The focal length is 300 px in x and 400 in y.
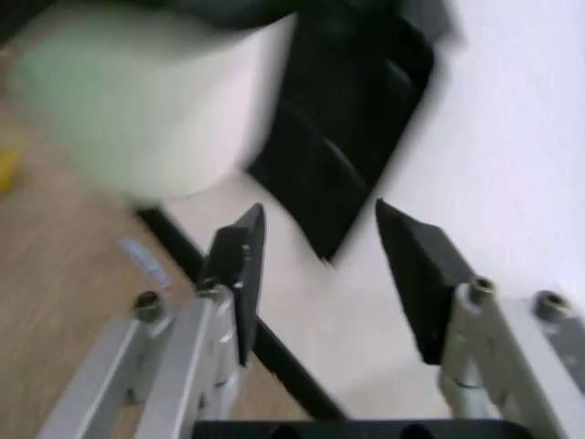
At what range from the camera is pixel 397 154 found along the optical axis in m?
0.432

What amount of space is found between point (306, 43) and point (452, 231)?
300 mm

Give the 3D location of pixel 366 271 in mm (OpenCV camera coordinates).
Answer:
(130, 58, 490)

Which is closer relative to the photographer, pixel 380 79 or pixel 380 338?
pixel 380 79

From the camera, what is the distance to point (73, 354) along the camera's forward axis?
14.36 inches

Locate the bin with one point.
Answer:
[137,110]

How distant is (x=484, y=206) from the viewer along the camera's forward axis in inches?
16.77

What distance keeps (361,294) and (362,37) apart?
29.7cm

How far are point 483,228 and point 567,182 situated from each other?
10.8cm

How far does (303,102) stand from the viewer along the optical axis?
0.439 m

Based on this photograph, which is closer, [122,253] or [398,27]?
[398,27]

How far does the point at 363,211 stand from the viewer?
44.6cm

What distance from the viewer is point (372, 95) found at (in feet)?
1.326

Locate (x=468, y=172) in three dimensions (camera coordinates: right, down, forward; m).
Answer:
(0.261, -0.057, 0.426)

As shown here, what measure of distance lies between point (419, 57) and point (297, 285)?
32.6 centimetres

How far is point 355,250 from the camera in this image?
483mm

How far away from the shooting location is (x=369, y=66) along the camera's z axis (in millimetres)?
400
